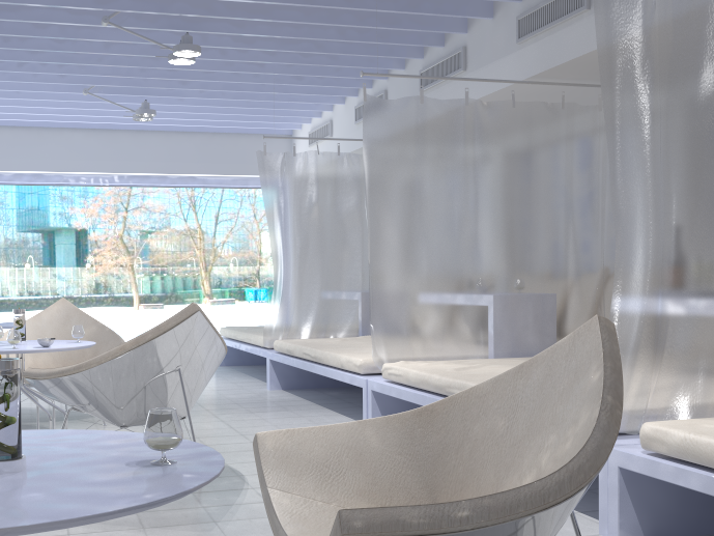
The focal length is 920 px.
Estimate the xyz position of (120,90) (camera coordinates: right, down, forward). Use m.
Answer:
(-2.01, -1.51, 7.79)

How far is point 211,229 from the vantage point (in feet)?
38.1

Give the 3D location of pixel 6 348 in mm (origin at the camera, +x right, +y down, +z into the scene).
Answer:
(-1706, 392, 4361)

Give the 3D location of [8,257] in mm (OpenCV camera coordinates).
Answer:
(-4171, -129, 10775)

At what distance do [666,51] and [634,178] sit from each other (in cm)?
43

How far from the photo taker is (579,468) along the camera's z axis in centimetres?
161

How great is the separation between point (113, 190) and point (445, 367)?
756 centimetres

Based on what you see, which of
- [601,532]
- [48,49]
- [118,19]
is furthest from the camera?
[48,49]

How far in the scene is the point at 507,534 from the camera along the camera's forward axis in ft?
5.09

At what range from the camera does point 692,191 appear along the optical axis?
3113 mm

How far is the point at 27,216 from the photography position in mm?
10860

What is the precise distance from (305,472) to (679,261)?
5.17ft

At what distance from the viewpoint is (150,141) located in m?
9.63

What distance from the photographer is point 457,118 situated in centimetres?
529

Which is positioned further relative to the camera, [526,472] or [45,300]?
[45,300]

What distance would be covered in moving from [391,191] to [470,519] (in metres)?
3.72

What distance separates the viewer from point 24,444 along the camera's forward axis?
1722 millimetres

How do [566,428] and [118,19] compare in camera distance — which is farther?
[118,19]

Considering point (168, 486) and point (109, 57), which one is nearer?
point (168, 486)

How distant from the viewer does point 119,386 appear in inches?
152

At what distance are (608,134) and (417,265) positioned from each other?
2.21 metres

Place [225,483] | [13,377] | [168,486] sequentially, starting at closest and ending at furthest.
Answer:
[168,486]
[13,377]
[225,483]

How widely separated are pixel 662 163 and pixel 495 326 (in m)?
2.34
